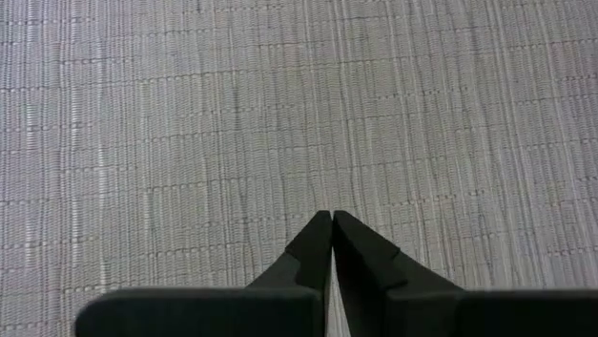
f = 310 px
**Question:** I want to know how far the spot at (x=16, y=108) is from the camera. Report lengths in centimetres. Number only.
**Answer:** 15.6

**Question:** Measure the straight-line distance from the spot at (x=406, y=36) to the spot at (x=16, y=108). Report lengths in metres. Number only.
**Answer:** 0.211

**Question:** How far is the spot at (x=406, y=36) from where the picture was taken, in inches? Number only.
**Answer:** 7.0

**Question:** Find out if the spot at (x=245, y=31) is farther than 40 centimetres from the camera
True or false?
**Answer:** False

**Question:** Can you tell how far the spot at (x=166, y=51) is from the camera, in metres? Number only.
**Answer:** 0.166

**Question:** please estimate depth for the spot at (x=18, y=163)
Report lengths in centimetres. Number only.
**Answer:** 15.3

